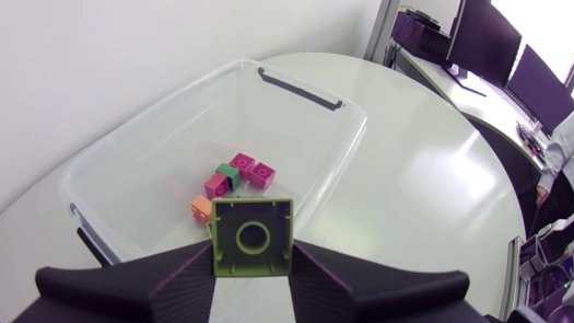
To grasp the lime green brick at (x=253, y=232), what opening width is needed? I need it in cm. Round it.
3 cm

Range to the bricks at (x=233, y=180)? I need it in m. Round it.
0.37 m

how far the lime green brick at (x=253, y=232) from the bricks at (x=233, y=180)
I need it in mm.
268 mm

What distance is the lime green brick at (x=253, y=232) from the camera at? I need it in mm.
101 mm

